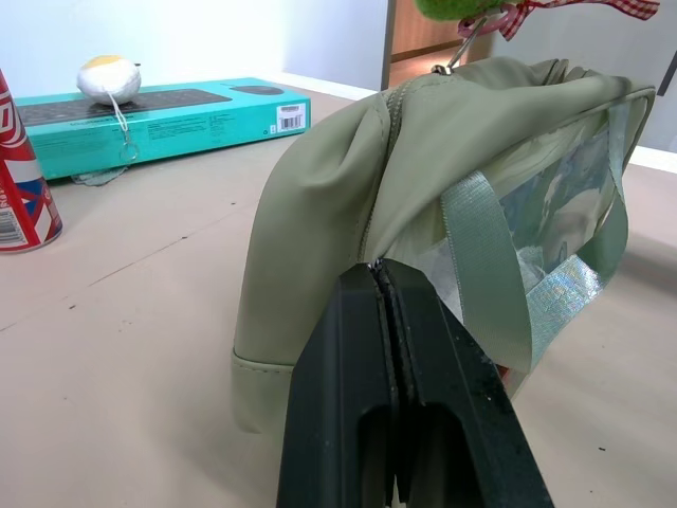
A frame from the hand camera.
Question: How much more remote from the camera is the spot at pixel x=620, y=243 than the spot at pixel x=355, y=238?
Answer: approximately 10.5 centimeters

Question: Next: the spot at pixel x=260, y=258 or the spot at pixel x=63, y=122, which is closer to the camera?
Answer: the spot at pixel x=260, y=258

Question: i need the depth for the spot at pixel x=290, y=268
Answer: approximately 12.1 centimeters

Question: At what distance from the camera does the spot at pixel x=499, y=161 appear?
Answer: approximately 13.2 centimeters

